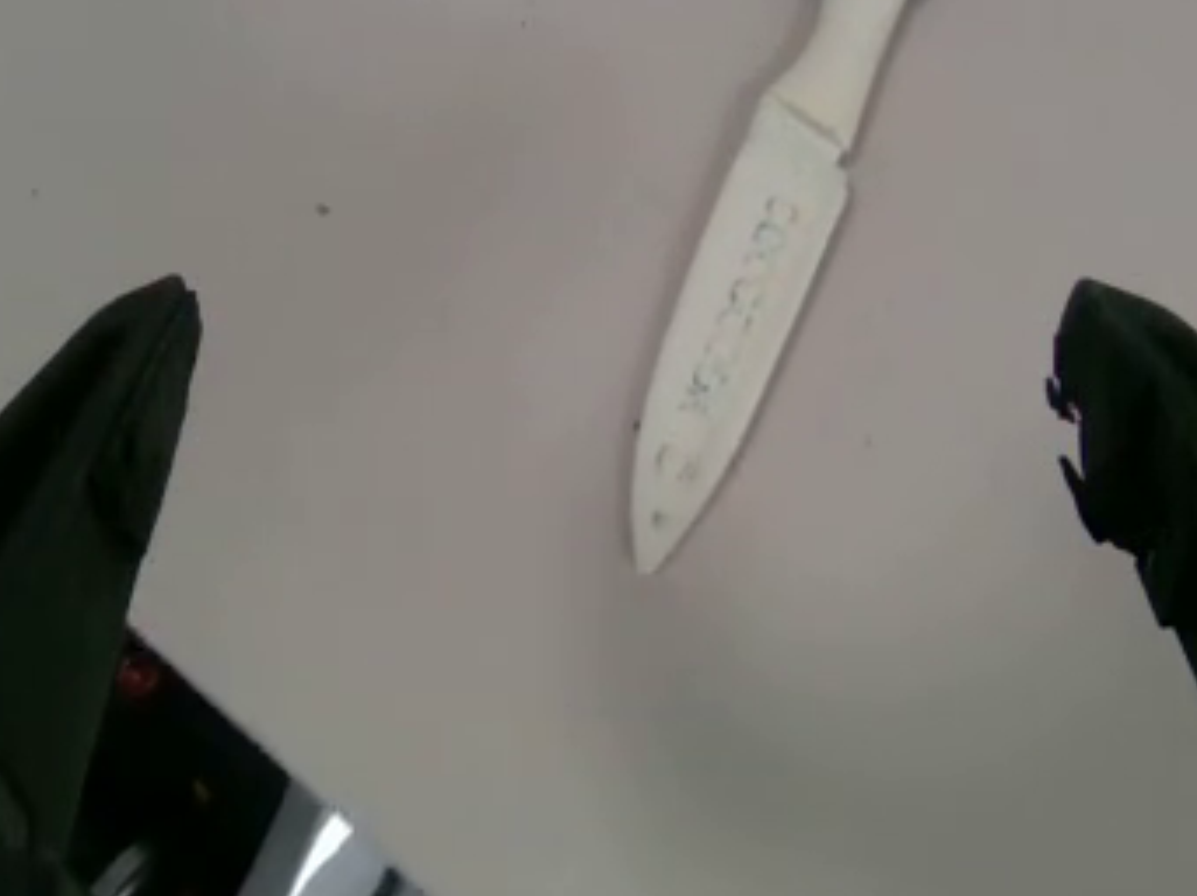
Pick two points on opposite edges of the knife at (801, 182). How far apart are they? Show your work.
Real span ~ 2.6 cm
Endpoints: (738, 156), (845, 200)
Span in pixels = sqrt((845 - 738)**2 + (200 - 156)**2) = 116 px
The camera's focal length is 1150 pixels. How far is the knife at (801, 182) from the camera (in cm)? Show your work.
Distance = focal length * real span / span in pixels = 1150 * 2.6 / 116 = 25.8 cm
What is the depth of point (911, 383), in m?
0.249
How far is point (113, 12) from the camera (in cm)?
27.0
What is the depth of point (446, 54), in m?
0.265
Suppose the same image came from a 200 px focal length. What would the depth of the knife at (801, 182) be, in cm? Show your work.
Distance = focal length * real span / span in pixels = 200 * 2.6 / 116 = 4.5 cm
